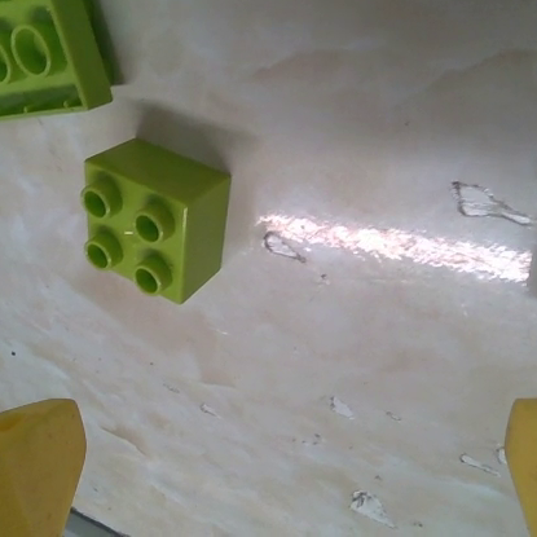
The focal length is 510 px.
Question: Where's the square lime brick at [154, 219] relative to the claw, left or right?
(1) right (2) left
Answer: 2

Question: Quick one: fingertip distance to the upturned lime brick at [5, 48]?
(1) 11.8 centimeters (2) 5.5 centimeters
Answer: 1

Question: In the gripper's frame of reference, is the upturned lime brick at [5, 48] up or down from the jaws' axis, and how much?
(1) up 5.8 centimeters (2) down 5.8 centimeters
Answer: 1

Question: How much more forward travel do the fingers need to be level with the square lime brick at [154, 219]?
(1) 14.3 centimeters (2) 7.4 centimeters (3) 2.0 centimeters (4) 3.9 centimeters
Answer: 4

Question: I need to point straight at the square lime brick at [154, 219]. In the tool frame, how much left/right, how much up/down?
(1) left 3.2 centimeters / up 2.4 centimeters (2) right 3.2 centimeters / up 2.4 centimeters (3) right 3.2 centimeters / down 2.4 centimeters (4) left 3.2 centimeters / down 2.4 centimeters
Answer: 1

